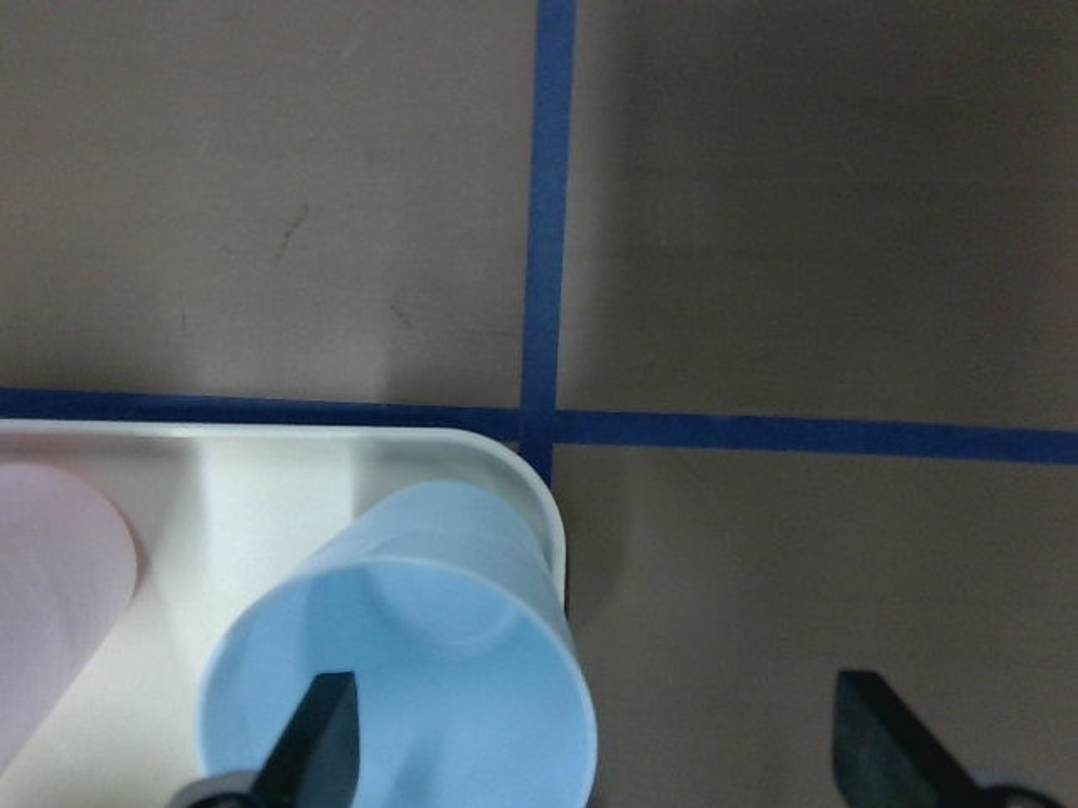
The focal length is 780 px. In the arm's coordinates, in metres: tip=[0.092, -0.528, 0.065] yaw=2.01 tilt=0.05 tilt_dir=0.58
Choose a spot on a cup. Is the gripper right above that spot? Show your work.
Cup: at (432, 601)
Going straight down, the gripper lands at: (585, 561)
Offset right in the picture ≈ -0.045 m
Offset up in the picture ≈ -0.011 m
Picture right, in the arm's axes = (cos(yaw), sin(yaw)) = (cos(2.01), sin(2.01)) = (-0.425, 0.905)
Picture up, in the arm's axes = (-sin(yaw), cos(yaw)) = (-0.905, -0.425)
Move = offset right · picture right + offset up · picture up = -0.045 · (-0.425, 0.905) + (-0.011) · (-0.905, -0.425) = (0.029, -0.036) m
Goal = tip + move = (0.092, -0.528) + (0.029, -0.036) = (0.121, -0.564) m
Distance to move = √(0.029² + (-0.036)²) = 0.046 m
Lined up (within 0.02 m)? 0.046 ≥ 0.02, so no
